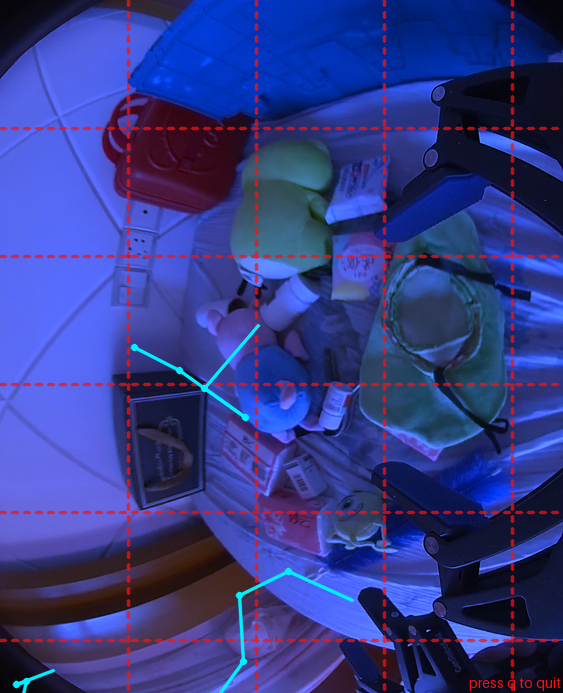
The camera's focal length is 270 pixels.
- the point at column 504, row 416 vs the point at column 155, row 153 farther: the point at column 155, row 153
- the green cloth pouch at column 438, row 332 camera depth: 191 mm
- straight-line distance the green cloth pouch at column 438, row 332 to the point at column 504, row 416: 122 mm
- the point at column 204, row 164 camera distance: 373 mm
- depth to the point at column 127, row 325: 473 mm
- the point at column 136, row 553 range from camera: 442 mm
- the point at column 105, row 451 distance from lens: 455 mm
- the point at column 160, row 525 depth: 564 mm
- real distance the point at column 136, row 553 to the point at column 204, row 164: 882 mm
